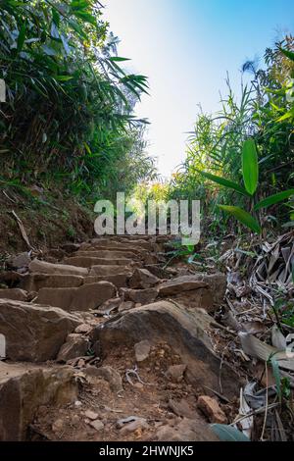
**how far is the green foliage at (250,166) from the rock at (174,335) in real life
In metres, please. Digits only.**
0.71

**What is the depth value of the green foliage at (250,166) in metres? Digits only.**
1.47

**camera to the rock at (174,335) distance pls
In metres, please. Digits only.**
1.39

